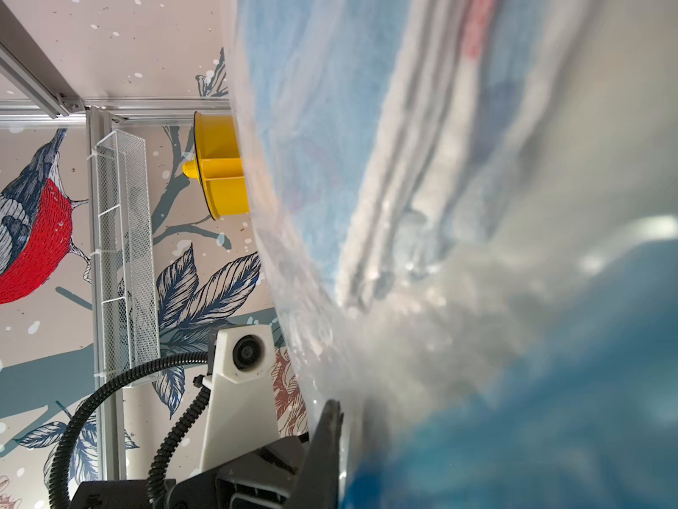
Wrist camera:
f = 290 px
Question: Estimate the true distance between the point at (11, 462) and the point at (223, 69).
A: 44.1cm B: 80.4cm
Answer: B

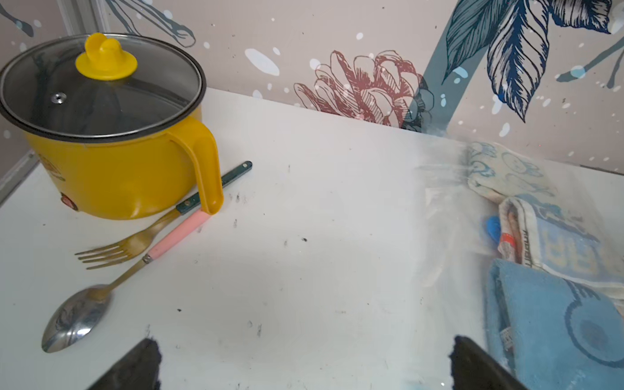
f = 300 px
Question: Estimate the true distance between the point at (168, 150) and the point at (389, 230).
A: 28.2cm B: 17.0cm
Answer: A

